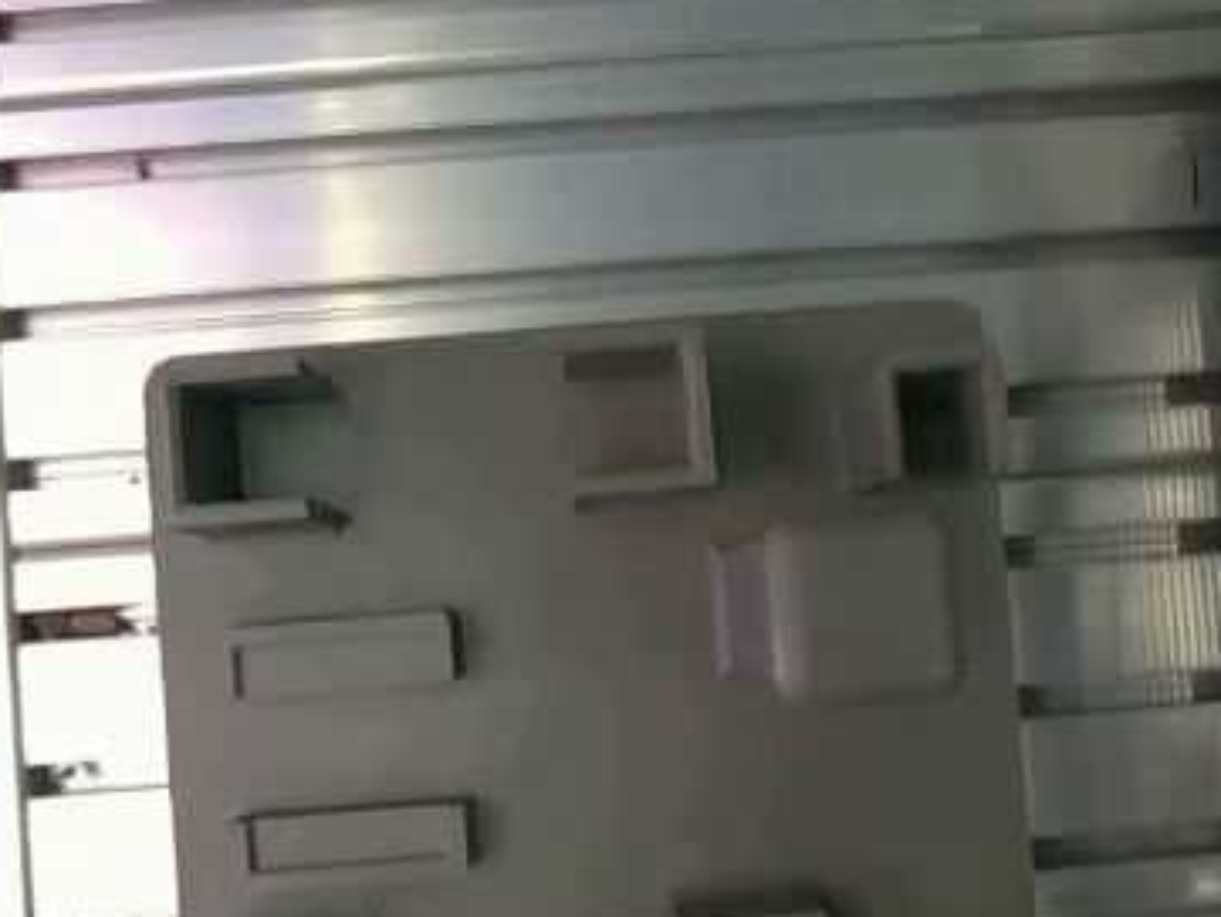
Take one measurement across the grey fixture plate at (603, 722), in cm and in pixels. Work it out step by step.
Actual size ≈ 21.7 cm
Edge pixels: (170, 767), (1017, 709)
Apparent size = √((1017 - 170)² + (767 - 709)²) = 849 px
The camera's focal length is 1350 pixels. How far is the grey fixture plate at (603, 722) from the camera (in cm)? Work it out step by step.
Distance = focal length × actual size / apparent size = 1350 × 21.7 / 849 = 34.5 cm
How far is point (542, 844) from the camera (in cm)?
34.0
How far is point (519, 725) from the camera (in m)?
0.341
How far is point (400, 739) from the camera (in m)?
0.340
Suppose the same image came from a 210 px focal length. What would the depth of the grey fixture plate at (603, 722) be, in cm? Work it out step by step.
Distance = focal length × actual size / apparent size = 210 × 21.7 / 849 = 5.4 cm
